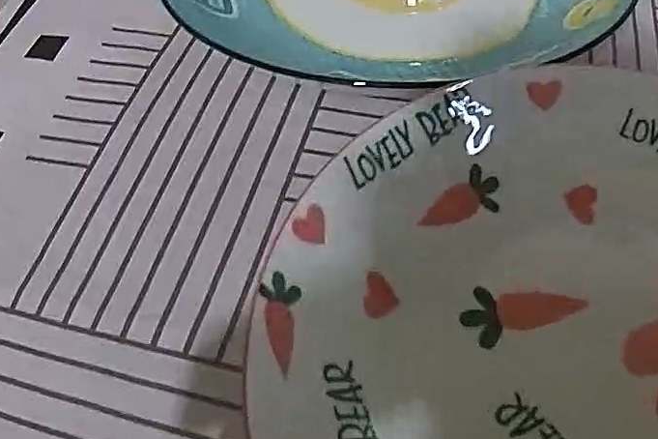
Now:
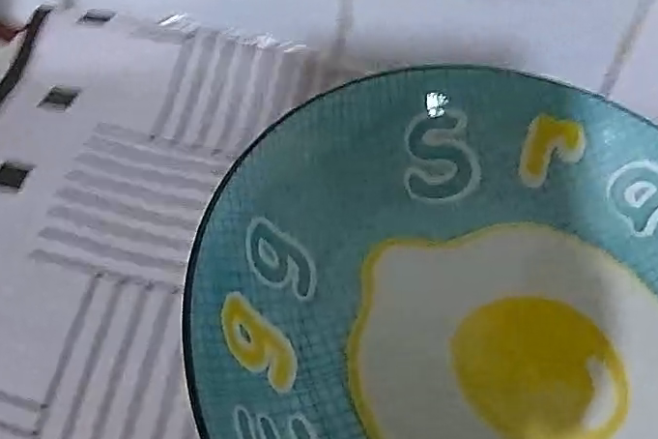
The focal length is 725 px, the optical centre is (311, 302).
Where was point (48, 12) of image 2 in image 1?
out of view
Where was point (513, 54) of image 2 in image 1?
out of view
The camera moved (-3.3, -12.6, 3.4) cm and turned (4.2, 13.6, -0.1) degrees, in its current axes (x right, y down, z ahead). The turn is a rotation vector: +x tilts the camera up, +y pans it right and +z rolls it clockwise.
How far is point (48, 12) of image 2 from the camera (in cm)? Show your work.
Same point in image 1: out of view, so can't triangulate
Estimated depth ~ 33.7 cm
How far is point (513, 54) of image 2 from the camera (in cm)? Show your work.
Same point in image 1: out of view, so can't triangulate
Estimated depth ~ 35.9 cm
